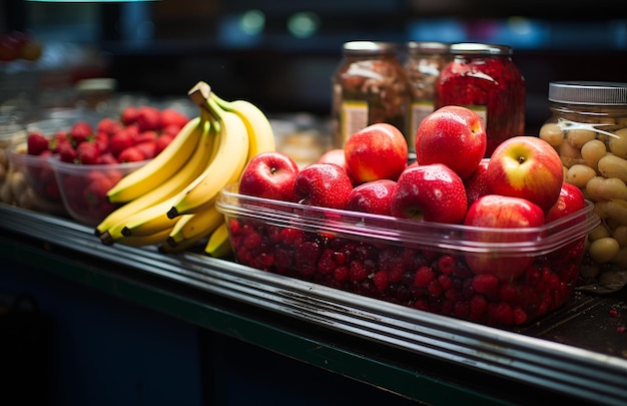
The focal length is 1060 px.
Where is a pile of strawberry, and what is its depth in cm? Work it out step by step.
Position in the image: (111, 137)
Edge pixels: (29, 151), (187, 119)
Span in pixels = sqrt((187 - 29)**2 + (151 - 119)**2) = 161 px
Physical span ~ 20.0 cm
Distance = focal length * physical span / span in pixels = 1060 * 20.0 / 161 = 131.7 cm
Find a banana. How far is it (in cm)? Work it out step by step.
Position in the image: (219, 162)
Edge pixels: (192, 212), (238, 116)
Span in pixels = sqrt((238 - 192)**2 + (212 - 116)**2) = 106 px
Physical span ~ 11.3 cm
Distance = focal length * physical span / span in pixels = 1060 * 11.3 / 106 = 113.0 cm
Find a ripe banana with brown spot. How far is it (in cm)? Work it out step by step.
Position in the image: (164, 186)
Edge pixels: (101, 239), (216, 136)
Span in pixels = sqrt((216 - 101)**2 + (239 - 136)**2) = 154 px
Physical span ~ 17.4 cm
Distance = focal length * physical span / span in pixels = 1060 * 17.4 / 154 = 119.8 cm
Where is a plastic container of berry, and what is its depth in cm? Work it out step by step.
Position in the image: (415, 257)
Edge pixels: (228, 230), (577, 278)
Span in pixels = sqrt((577 - 228)**2 + (278 - 230)**2) = 352 px
Physical span ~ 31.2 cm
Distance = focal length * physical span / span in pixels = 1060 * 31.2 / 352 = 94.0 cm
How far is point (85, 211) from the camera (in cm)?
125.1
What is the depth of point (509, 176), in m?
0.93
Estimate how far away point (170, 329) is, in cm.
116.5
